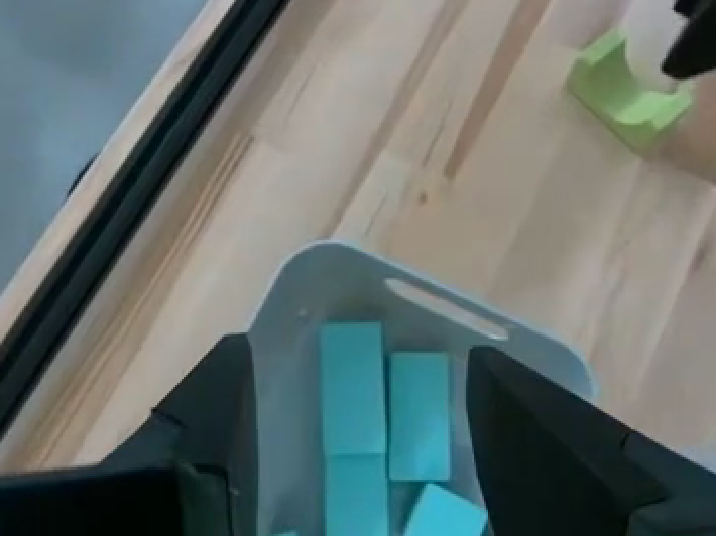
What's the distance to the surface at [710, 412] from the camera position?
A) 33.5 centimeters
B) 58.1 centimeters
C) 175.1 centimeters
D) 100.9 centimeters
A)
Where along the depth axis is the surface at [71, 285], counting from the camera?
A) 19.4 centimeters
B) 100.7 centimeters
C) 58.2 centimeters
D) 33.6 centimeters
D)
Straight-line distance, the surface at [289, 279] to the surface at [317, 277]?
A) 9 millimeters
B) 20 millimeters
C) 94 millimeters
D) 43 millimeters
B)
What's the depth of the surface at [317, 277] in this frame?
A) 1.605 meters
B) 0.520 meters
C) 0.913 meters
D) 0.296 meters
D)
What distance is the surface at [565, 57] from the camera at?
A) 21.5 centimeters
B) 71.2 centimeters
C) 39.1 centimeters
C)
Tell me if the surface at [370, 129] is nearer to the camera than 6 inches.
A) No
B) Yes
A)
